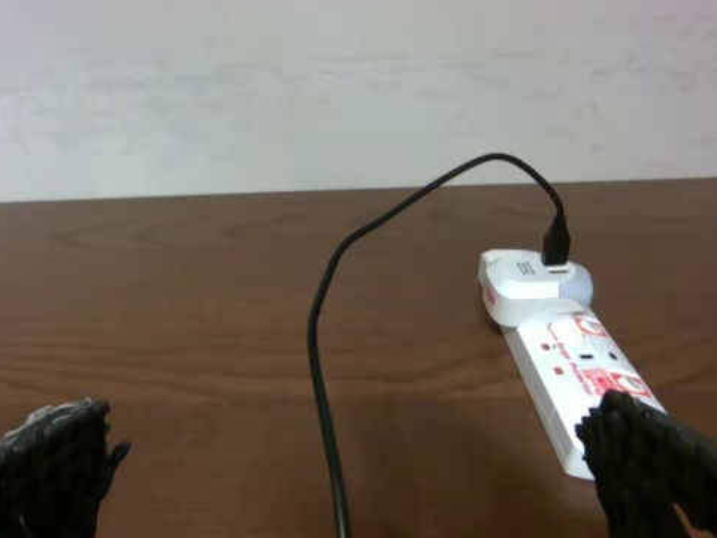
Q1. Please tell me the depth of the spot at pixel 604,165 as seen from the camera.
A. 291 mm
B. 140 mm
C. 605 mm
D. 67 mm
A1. C.

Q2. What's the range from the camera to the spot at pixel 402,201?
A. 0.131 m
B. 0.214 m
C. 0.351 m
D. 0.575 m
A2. D.

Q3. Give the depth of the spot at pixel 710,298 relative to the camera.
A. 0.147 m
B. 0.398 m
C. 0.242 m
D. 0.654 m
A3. B.

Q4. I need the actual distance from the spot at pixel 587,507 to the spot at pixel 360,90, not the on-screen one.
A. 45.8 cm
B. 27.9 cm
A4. A.

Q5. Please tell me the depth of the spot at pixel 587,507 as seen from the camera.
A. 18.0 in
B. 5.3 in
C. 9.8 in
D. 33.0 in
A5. C.

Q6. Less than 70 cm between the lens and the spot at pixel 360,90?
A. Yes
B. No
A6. A.

